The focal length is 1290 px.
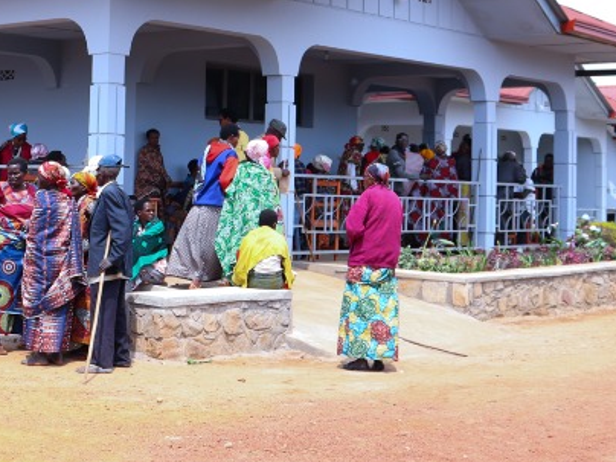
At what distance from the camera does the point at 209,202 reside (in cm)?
1106

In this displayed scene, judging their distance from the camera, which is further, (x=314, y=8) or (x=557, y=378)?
(x=314, y=8)

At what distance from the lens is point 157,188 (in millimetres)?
14522

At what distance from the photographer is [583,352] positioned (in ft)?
37.9

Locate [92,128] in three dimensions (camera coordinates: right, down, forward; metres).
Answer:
(-1.95, -0.92, 11.64)

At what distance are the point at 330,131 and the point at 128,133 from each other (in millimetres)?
4852

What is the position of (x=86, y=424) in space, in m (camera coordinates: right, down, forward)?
(-1.26, 1.10, 7.37)

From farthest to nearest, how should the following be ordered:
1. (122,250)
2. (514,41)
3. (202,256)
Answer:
1. (514,41)
2. (202,256)
3. (122,250)

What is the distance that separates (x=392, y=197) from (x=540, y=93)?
74.9 ft

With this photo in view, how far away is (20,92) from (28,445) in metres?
10.7

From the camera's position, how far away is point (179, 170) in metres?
16.6

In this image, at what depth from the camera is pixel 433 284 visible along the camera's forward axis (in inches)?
539

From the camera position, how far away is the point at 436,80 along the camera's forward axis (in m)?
20.9

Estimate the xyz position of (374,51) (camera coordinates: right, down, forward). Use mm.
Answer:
(770, -2099, 15236)

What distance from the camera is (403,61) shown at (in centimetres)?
1702

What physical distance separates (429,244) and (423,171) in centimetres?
111

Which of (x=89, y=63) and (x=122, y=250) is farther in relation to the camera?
(x=89, y=63)

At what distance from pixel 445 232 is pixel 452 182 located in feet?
2.42

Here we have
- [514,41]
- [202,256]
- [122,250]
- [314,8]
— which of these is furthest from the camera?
[514,41]

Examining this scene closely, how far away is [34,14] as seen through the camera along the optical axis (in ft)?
40.3

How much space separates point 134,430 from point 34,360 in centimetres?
238

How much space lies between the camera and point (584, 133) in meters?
31.1

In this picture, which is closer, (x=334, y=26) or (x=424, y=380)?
(x=424, y=380)
